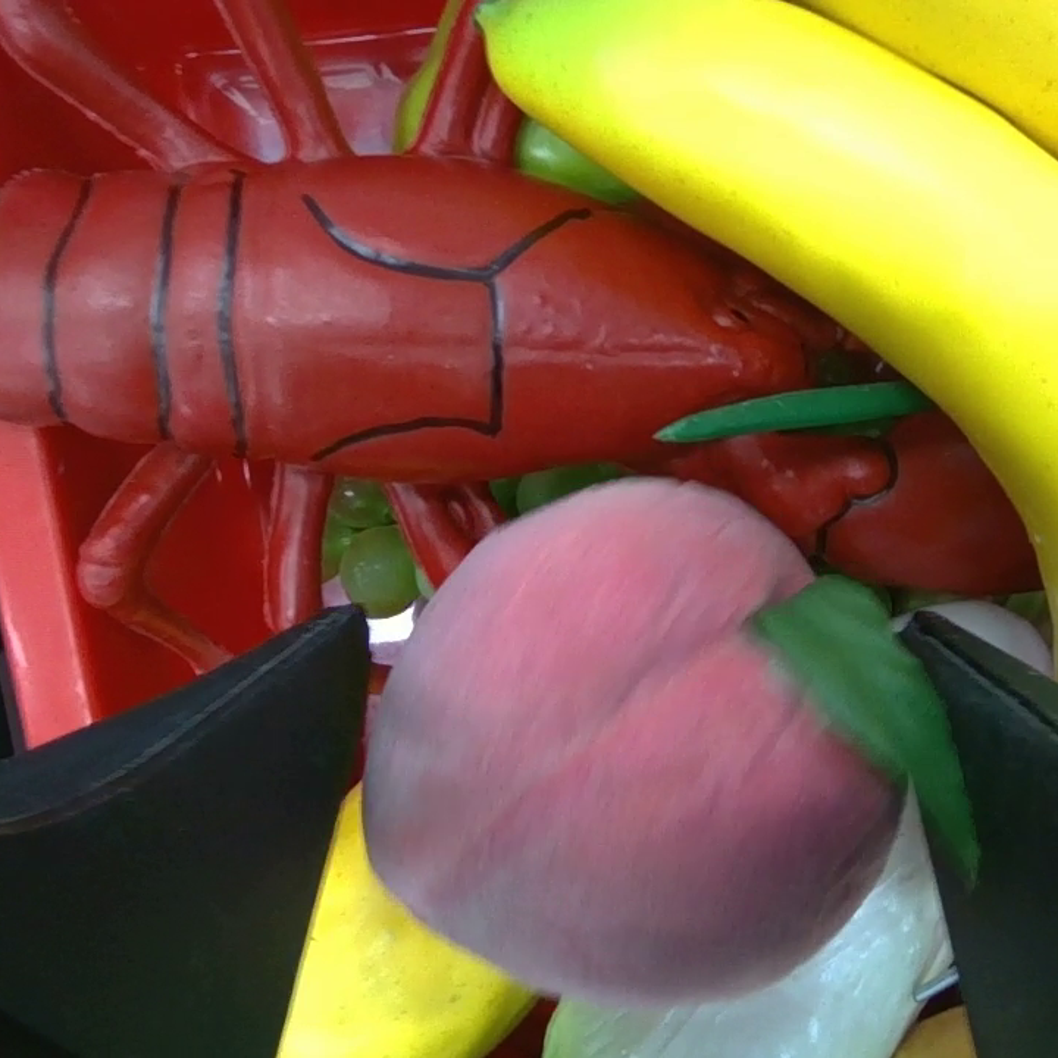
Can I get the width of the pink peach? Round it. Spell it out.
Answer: Six centimetres.
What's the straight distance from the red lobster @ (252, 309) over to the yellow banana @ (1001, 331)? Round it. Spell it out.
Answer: Ten centimetres.
